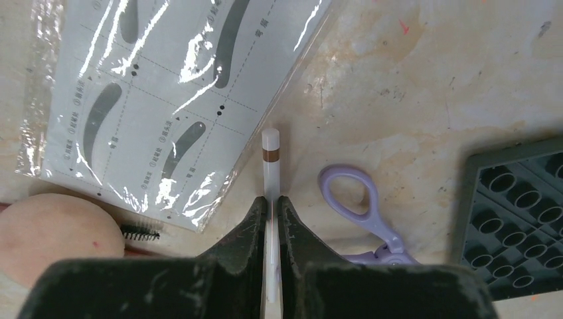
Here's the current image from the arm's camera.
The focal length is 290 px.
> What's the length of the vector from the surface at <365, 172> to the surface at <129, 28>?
4.8 inches
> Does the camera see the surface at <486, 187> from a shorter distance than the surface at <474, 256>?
Yes
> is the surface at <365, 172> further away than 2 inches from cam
Yes
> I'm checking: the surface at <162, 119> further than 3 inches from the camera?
Yes
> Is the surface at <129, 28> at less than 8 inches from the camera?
Yes
